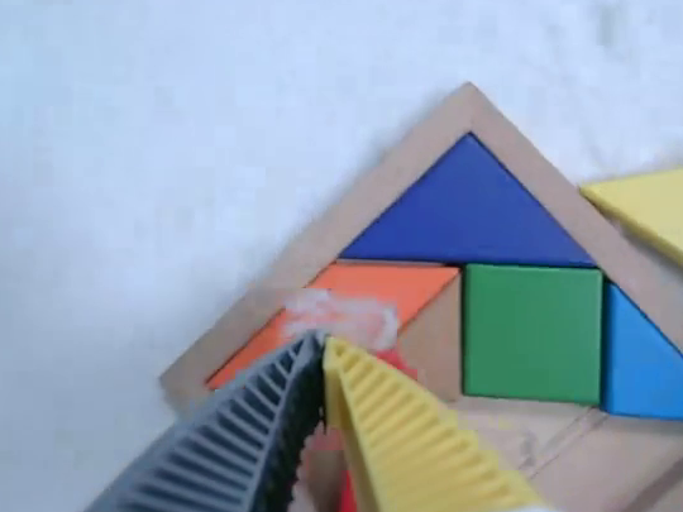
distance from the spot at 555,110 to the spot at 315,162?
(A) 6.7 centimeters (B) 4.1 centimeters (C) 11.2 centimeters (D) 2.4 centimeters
A
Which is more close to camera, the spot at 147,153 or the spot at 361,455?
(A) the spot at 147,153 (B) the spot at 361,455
B
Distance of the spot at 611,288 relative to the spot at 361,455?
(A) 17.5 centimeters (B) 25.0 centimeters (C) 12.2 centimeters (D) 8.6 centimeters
D
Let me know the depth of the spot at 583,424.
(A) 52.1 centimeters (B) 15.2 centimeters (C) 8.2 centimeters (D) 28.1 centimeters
B
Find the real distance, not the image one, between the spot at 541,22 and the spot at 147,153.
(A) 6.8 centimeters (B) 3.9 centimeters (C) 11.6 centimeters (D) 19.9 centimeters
C
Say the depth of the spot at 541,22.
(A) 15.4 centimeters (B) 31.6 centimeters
A
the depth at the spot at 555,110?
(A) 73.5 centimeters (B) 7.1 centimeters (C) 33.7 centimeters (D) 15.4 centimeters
D
